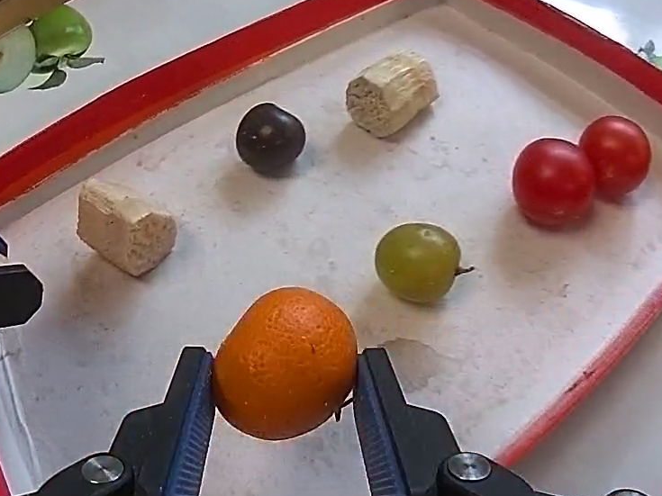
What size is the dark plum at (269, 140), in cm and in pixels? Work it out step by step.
Actual span ≈ 2.8 cm
Edges: (238, 122), (298, 158)
Span in the image = √((298 - 238)² + (158 - 122)²) = 70 px
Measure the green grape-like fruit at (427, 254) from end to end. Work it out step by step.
Actual span ≈ 2.7 cm
Edges: (385, 288), (453, 235)
Span in the image = √((453 - 385)² + (288 - 235)²) = 86 px
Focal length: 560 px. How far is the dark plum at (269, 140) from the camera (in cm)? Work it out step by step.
Depth = focal length × actual span / span in the image = 560 × 2.8 / 70 = 22.4 cm
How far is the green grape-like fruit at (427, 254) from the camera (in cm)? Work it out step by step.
Depth = focal length × actual span / span in the image = 560 × 2.7 / 86 = 17.6 cm
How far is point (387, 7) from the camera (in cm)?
28.1
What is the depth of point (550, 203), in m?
0.18
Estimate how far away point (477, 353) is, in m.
0.17
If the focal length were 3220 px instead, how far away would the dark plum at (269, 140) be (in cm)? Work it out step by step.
Depth = focal length × actual span / span in the image = 3220 × 2.8 / 70 = 128.8 cm
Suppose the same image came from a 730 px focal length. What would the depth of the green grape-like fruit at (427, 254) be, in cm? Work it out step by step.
Depth = focal length × actual span / span in the image = 730 × 2.7 / 86 = 22.9 cm
